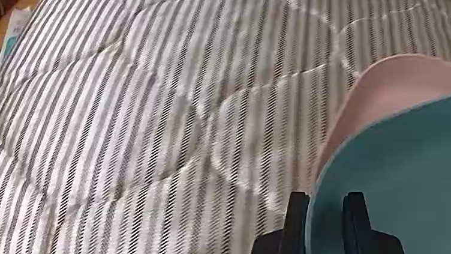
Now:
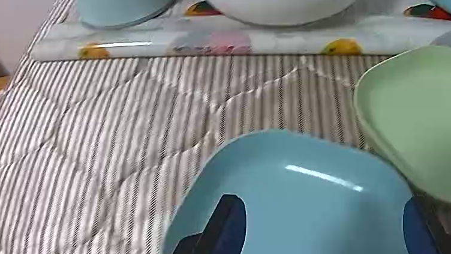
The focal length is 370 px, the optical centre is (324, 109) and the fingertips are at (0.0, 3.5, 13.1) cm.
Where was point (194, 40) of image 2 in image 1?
out of view
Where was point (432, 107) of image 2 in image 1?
out of view
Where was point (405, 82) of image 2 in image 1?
out of view
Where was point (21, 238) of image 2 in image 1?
[64, 168]
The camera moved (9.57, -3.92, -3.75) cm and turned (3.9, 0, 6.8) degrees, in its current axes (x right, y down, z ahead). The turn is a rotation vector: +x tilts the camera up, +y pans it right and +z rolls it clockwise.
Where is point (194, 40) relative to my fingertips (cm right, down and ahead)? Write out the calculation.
Match in image 1: out of view, so can't triangulate
Depth ≈ 32.2 cm
Right of the camera ≈ -12.0 cm
Down from the camera ≈ -6.4 cm
From the fingertips = (right, down, depth) − fingertips = (-12.0, -6.4, 32.2) − (0.0, 3.5, 13.1) = (-12.0, -9.9, 19.1) cm
Would closing now pinch that exact spot? no
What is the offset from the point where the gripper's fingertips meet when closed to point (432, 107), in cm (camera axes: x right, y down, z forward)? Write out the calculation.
Match in image 1: out of view, so can't triangulate
Depth ≈ 32.4 cm
Right of the camera ≈ 9.8 cm
Down from the camera ≈ -0.2 cm
From the fingertips = (right, down, depth) − fingertips = (9.8, -0.2, 32.4) − (0.0, 3.5, 13.1) = (9.8, -3.7, 19.3) cm
Would closing now pinch that exact spot? no
